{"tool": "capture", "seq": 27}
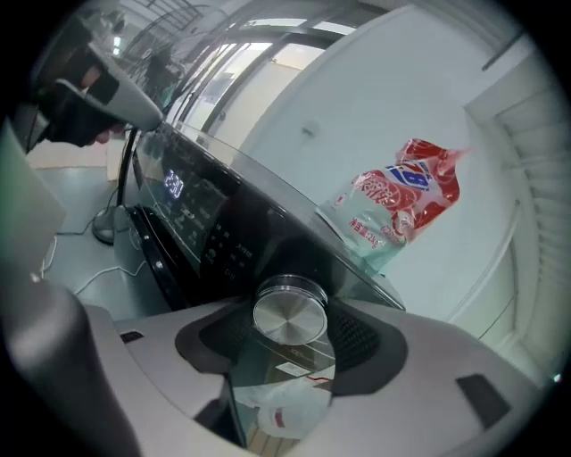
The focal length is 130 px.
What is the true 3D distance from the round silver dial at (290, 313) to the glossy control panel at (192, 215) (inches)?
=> 5.1 in
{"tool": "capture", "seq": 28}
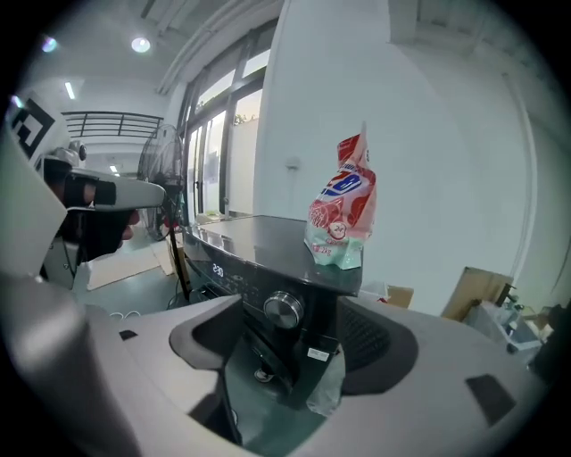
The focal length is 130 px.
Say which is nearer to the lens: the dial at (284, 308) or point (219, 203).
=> the dial at (284, 308)
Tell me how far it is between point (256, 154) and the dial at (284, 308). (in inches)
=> 49.4 in
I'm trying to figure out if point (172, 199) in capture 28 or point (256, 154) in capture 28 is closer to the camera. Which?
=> point (172, 199) in capture 28
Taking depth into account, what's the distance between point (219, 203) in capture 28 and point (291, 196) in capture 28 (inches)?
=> 60.8 in
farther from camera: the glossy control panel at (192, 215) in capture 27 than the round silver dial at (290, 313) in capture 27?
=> yes
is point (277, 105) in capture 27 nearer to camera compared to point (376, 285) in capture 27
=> no
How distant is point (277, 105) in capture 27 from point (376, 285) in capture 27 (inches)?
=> 47.2 in
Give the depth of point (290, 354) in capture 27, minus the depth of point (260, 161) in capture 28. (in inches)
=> -39.0 in
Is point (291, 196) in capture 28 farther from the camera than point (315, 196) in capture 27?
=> yes
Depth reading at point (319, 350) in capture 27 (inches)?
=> 4.7 in
